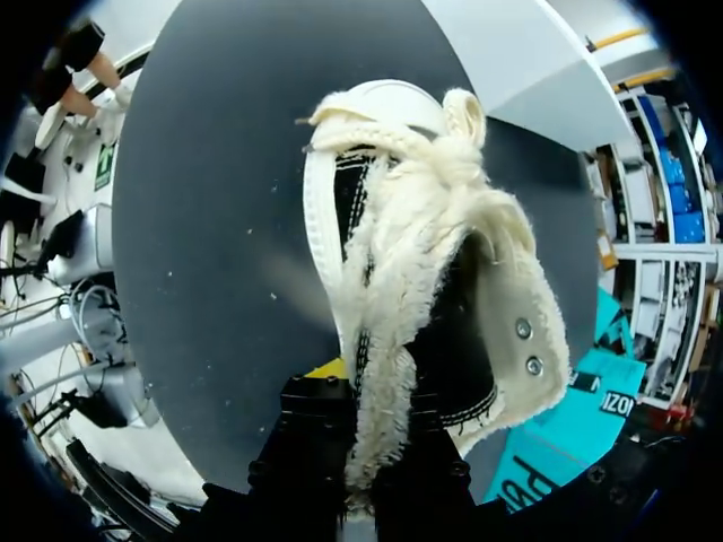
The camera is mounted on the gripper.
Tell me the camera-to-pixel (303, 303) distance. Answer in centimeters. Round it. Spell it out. Fifteen centimetres.
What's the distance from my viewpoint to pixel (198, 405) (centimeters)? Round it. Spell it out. Thirteen centimetres.
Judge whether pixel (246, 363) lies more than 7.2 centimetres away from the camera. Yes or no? Yes.
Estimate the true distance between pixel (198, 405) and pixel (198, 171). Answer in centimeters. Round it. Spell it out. Eighteen centimetres.
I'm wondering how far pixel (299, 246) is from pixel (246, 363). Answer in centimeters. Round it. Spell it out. Nine centimetres.
